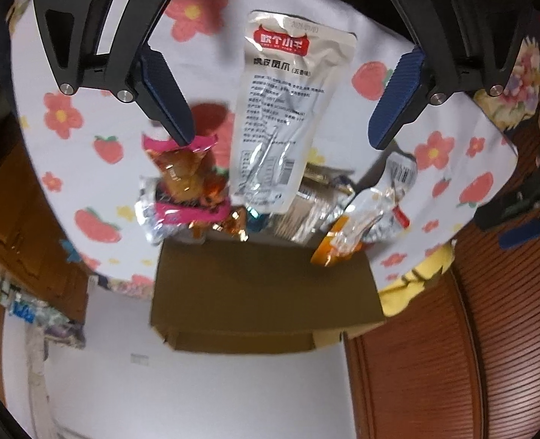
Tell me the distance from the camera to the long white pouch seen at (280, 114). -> 148 millimeters
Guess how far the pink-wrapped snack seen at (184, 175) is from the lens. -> 168 millimeters
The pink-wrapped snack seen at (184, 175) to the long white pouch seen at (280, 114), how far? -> 83 millimeters
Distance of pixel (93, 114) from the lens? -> 142 millimeters
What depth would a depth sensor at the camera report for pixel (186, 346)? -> 381 millimeters
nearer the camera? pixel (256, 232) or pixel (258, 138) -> pixel (258, 138)
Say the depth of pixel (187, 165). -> 165 millimeters
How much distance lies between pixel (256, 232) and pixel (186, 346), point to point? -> 293 millimeters
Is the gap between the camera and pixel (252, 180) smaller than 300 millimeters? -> yes
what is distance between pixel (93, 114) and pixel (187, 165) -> 105 millimeters
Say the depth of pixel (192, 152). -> 164 millimeters
